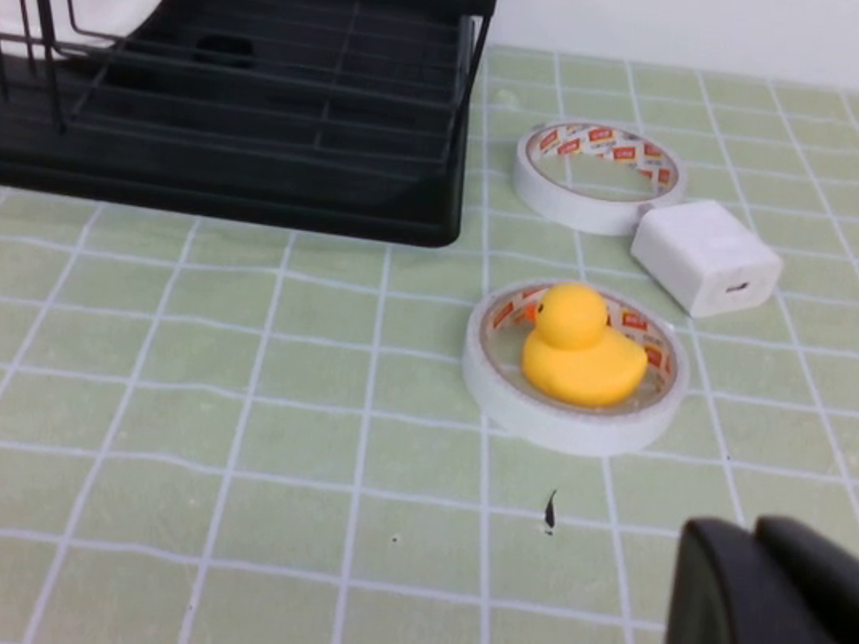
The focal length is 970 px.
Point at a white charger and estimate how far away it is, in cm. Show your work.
Location: (705, 257)
Edges: (656, 207), (756, 307)
Size in pixels = sqrt((756 - 656)**2 + (307 - 207)**2) = 141 px
Actual size ~ 6.8 cm
Depth = focal length * actual size / size in pixels = 970 * 6.8 / 141 = 46.8 cm
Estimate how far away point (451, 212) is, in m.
0.491
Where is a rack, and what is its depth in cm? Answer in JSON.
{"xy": [252, 101], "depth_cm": 52.8}
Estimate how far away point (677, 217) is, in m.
0.481
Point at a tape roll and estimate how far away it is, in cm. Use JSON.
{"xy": [596, 172], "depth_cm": 56.3}
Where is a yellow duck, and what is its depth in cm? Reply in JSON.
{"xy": [580, 348], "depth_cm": 40.6}
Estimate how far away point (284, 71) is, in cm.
57.6
